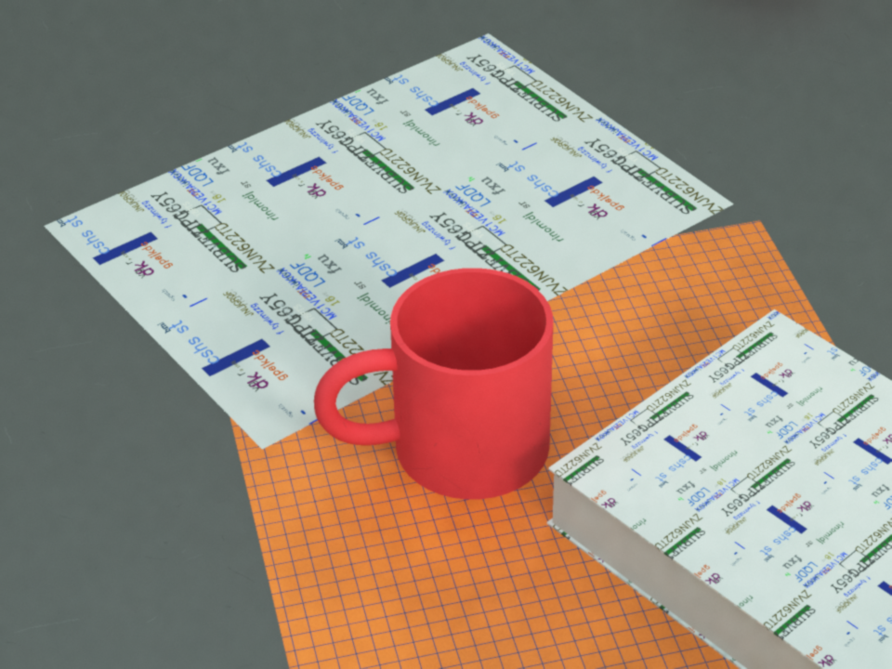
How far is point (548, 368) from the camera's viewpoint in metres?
0.841

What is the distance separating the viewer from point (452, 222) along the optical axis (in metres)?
1.011

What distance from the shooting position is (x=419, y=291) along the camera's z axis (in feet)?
2.812

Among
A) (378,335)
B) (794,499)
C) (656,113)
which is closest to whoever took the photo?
(794,499)

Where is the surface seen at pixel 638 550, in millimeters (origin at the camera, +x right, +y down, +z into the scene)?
(81, 90, 807)

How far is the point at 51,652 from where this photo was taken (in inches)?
31.52

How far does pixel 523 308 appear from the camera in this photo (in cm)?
86.4

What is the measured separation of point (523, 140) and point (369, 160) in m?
0.086

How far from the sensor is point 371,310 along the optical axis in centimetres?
95.9

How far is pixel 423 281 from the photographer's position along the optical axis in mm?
858

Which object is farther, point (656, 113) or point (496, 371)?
point (656, 113)

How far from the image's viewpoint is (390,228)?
100.8 centimetres

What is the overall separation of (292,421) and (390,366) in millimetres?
84

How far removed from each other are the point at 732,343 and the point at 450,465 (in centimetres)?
14.5

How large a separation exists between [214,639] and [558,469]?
16.2 centimetres

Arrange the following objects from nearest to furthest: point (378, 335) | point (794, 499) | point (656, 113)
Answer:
point (794, 499), point (378, 335), point (656, 113)

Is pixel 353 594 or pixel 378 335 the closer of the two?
pixel 353 594

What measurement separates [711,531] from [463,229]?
269 mm

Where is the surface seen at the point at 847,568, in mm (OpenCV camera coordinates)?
(163, 95, 782)

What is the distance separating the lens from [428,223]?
1.010 metres

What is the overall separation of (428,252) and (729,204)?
163mm

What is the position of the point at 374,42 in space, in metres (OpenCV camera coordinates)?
(-0.042, -0.173, 1.141)
